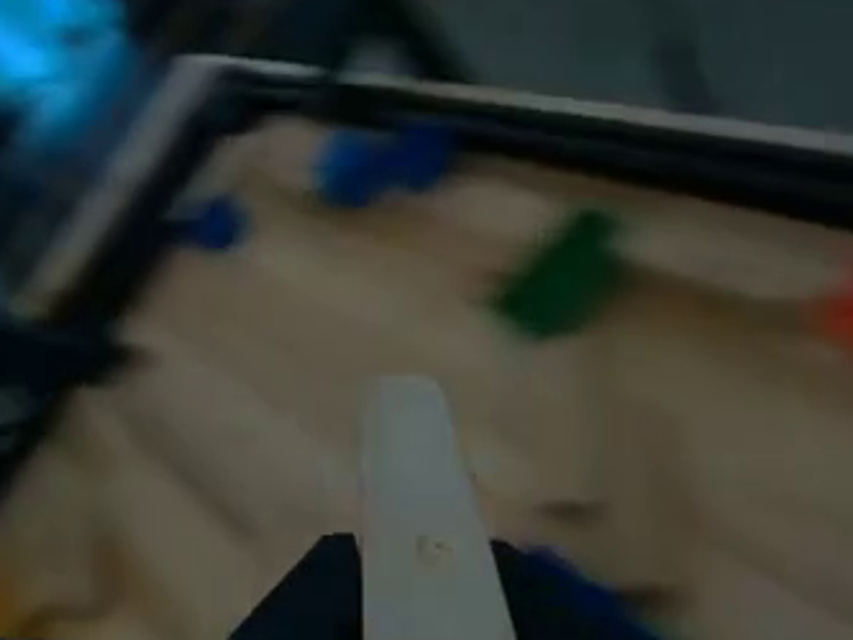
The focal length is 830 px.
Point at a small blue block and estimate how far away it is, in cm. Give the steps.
Pixel: (352, 170)
Endpoints: (352, 131), (352, 206)
Size in pixels = 206 - 131 = 75 px
Real size ≈ 4.3 cm
Depth = focal length × real size / size in pixels = 830 × 4.3 / 75 = 47.6 cm
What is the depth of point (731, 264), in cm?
30.6
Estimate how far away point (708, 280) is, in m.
0.309
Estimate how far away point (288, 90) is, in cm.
57.5
